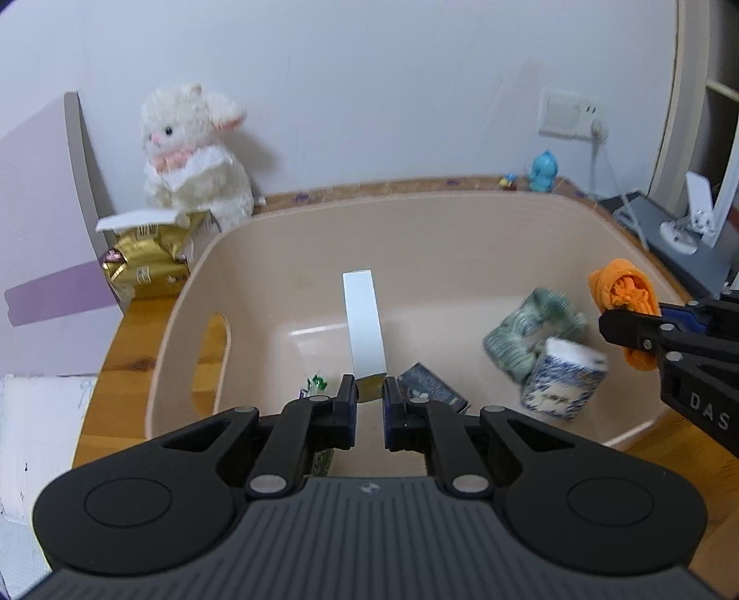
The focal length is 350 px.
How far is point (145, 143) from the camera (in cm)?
35.5
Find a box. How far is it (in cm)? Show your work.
Pixel: (364, 330)
Opposite edges: (349, 338), (381, 333)
Size in pixels = √((381 − 349)² + (338 − 333)²) = 32 px
True size ≈ 1.4 cm
Distance from the camera = focal length × true size ÷ size in pixels = 350 × 1.4 ÷ 32 = 15.3 cm
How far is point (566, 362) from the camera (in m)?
0.200
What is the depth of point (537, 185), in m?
0.529
